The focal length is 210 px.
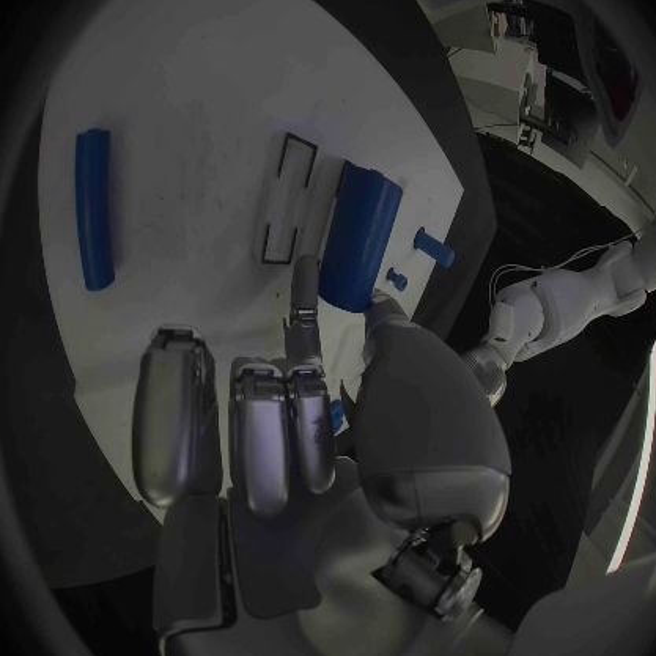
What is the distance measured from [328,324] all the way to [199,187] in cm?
13.7

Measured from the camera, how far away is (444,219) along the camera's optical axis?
245mm

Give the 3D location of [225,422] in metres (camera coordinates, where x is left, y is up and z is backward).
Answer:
(0.088, -0.064, -0.162)

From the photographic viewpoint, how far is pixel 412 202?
0.585 feet

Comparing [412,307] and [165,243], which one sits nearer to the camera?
[165,243]

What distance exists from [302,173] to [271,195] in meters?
0.021

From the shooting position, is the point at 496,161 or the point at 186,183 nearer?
the point at 186,183

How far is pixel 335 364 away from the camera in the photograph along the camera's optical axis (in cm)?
23.6

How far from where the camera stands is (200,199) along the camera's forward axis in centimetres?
8.6

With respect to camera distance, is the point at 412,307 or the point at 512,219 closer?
the point at 412,307

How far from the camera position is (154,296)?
0.090m

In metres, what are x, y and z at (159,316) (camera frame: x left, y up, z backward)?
(0.093, 0.006, -0.095)

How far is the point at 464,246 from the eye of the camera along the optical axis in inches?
14.32

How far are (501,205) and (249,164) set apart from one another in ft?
4.826

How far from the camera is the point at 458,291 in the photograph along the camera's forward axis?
1.603 feet

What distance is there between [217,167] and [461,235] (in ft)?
1.278

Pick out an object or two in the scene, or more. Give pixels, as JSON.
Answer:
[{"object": "blue block", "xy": [357, 236]}]

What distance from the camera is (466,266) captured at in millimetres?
437
